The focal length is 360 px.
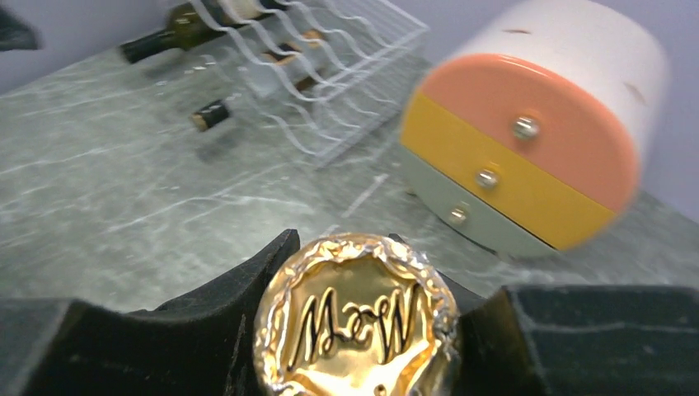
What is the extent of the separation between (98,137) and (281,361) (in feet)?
1.862

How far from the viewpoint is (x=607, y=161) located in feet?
0.953

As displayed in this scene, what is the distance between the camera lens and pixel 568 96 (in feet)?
0.919

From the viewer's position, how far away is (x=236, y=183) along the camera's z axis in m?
0.489

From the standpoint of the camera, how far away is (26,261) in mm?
401

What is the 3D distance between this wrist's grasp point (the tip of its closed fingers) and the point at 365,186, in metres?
0.365

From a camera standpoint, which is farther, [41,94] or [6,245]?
[41,94]

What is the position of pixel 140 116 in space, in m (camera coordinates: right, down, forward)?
(-0.322, -0.119, 0.531)

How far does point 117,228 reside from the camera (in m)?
0.434

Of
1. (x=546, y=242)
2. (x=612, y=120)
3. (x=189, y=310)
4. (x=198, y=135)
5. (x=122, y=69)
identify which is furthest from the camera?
(x=122, y=69)

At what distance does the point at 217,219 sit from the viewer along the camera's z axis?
457 mm

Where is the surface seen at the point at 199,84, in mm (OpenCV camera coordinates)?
(-254, -182, 580)

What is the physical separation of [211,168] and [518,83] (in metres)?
0.395

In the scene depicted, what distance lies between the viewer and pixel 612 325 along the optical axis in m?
0.032

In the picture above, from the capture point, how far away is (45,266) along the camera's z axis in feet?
1.314

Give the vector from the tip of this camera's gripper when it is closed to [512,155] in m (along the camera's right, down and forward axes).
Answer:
(0.156, -0.058, 0.194)

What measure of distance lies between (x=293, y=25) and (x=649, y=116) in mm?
488

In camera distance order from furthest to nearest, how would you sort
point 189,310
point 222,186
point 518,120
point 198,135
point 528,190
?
point 198,135, point 222,186, point 528,190, point 518,120, point 189,310

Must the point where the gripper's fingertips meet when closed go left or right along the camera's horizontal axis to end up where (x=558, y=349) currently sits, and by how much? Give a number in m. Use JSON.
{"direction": "right", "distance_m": 0.023}

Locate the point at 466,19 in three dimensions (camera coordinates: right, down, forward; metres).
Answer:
(0.184, -0.296, 0.595)

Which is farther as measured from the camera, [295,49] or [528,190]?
[295,49]

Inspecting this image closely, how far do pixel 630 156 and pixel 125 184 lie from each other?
1.820ft

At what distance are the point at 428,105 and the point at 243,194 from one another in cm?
26.8

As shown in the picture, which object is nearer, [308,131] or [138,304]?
[138,304]

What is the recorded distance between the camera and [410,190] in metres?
0.513

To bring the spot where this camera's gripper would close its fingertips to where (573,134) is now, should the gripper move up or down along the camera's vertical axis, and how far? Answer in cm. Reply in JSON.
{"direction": "up", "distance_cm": 7.0}

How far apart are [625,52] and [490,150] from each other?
5.78 inches
